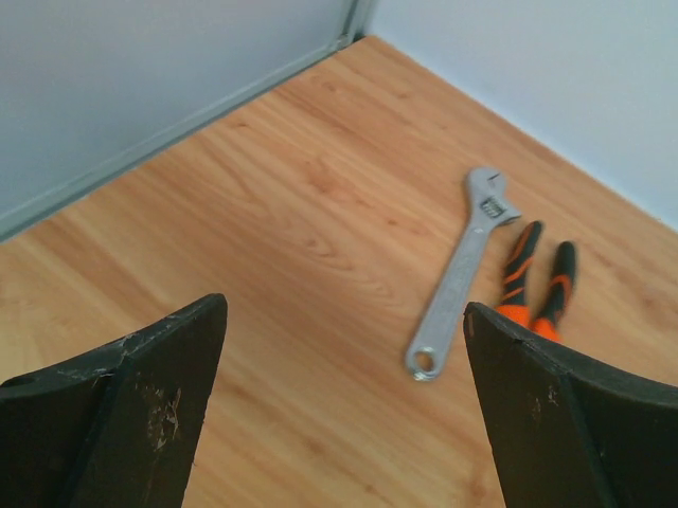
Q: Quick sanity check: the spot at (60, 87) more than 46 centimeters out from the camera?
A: no
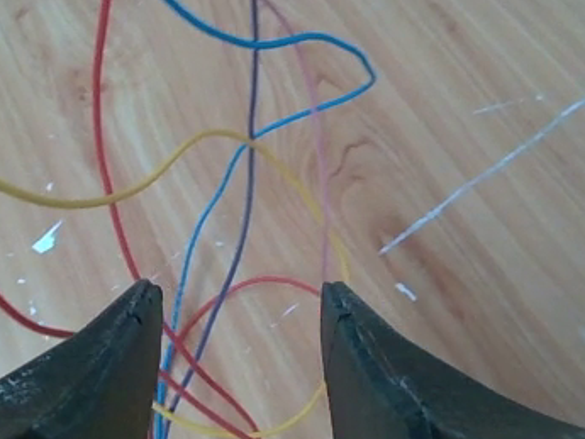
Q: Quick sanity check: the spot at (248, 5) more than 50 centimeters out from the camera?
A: no
